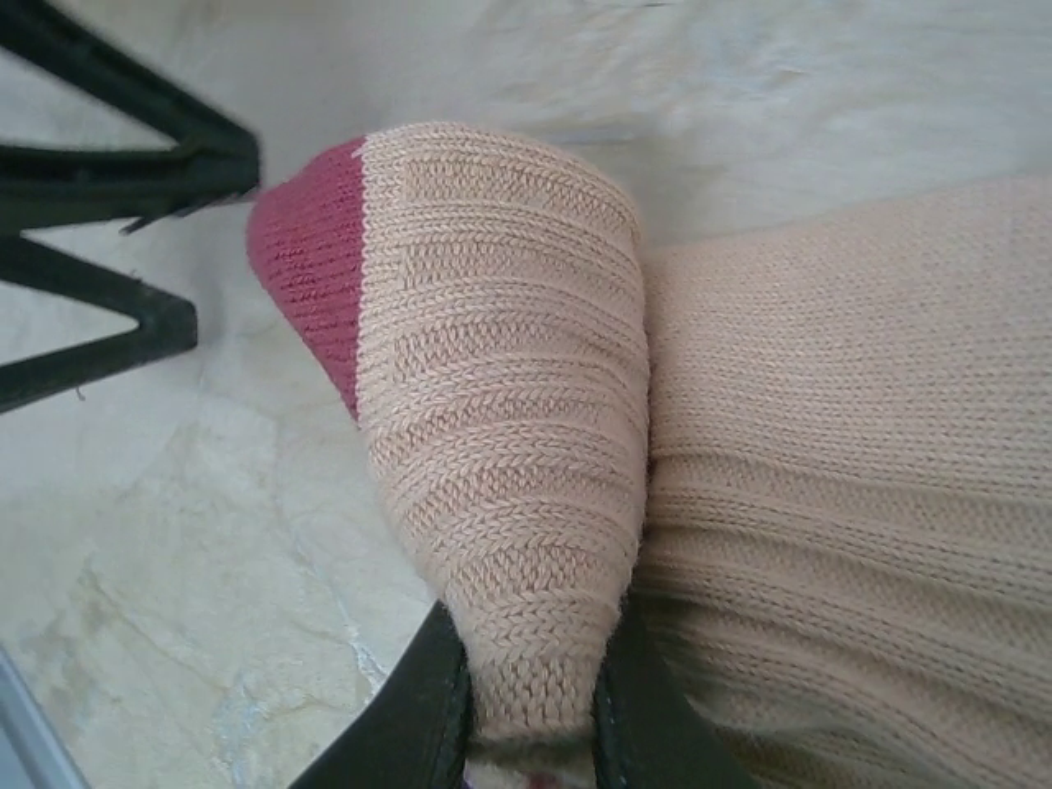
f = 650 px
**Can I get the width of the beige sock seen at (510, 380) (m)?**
approximately 0.044 m

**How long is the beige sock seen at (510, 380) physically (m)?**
approximately 0.070 m

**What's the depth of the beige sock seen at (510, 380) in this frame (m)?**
approximately 0.081 m

